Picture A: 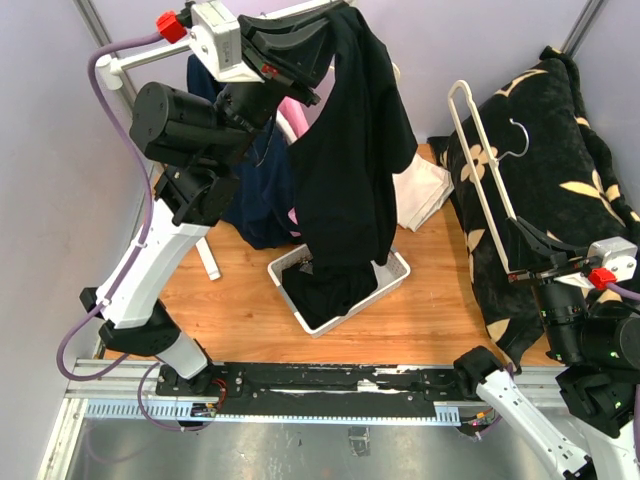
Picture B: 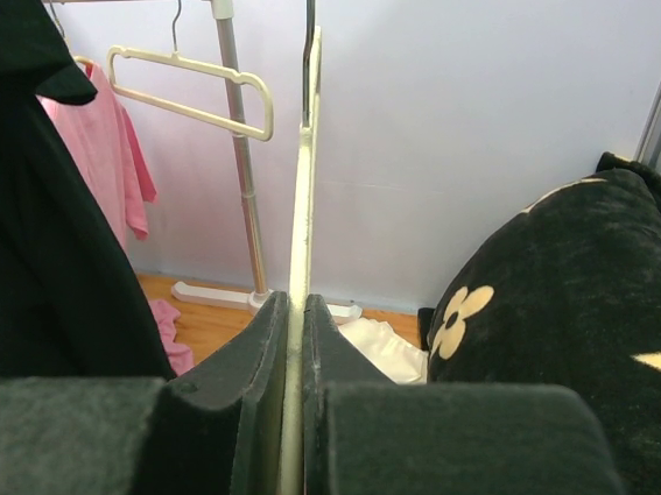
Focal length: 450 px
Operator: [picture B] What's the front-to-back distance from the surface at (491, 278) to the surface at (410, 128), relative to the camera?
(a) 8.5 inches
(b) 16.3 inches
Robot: (a) 8.5 inches
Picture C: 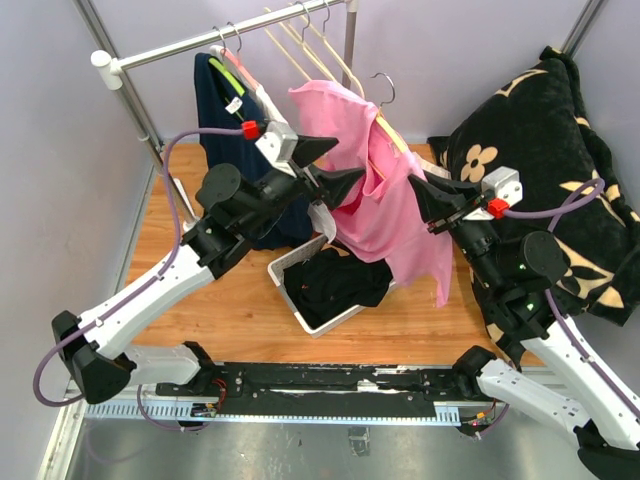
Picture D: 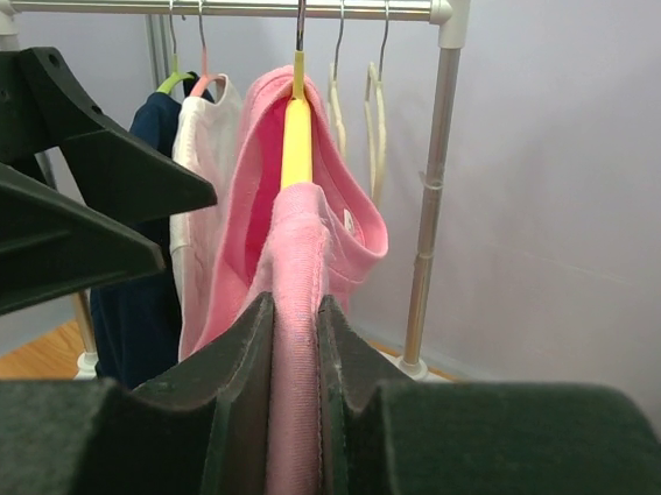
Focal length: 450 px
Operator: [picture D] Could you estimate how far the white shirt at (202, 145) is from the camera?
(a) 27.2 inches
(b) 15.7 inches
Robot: (b) 15.7 inches
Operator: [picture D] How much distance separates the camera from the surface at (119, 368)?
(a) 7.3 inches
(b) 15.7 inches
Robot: (b) 15.7 inches
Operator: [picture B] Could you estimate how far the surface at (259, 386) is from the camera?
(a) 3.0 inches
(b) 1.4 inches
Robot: (a) 3.0 inches
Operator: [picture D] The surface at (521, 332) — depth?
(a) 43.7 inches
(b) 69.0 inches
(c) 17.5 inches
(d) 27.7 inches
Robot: (d) 27.7 inches
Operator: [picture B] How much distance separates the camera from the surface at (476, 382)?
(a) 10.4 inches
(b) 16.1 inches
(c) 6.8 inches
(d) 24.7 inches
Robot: (b) 16.1 inches
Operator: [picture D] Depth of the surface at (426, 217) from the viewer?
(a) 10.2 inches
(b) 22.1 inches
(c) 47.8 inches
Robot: (b) 22.1 inches
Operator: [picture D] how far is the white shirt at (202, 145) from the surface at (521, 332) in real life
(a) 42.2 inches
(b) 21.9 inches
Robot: (b) 21.9 inches
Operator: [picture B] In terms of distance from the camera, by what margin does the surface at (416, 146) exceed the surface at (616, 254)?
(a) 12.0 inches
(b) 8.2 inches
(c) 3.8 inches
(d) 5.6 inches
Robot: (a) 12.0 inches
